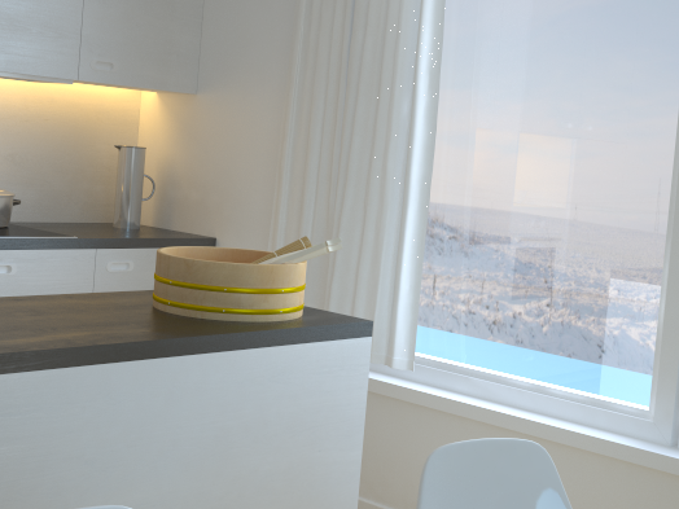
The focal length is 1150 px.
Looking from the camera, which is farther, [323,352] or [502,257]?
[502,257]

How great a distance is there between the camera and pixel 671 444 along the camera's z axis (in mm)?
3534

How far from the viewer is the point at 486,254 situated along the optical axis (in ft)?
13.2

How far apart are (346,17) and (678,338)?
169 cm

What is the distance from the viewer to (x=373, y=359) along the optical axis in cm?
411

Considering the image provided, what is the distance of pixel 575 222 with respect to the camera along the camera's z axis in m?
3.78

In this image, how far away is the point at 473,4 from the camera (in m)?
4.05

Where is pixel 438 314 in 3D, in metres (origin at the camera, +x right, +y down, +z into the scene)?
(0.36, 0.22, 4.18)

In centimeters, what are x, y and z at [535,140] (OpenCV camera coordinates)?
(67, -39, 388)

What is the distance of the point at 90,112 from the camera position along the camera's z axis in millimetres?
5030

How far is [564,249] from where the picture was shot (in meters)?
3.81

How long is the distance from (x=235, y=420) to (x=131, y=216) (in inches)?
98.8

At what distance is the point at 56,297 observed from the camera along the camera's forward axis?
287 centimetres

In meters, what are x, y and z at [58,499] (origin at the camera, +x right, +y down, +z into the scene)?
(-0.55, 0.48, 2.28)

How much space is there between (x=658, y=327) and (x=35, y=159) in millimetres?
2697

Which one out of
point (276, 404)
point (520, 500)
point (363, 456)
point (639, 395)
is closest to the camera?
point (520, 500)

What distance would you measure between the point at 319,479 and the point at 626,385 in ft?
4.21

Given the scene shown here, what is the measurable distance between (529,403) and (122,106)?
2.36 meters

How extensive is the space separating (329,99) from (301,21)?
346 millimetres

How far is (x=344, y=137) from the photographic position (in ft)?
13.8

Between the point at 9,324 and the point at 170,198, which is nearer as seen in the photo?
the point at 9,324

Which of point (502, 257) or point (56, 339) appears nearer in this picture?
point (56, 339)

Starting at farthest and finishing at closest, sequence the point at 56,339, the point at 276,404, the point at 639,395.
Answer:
the point at 639,395 → the point at 276,404 → the point at 56,339
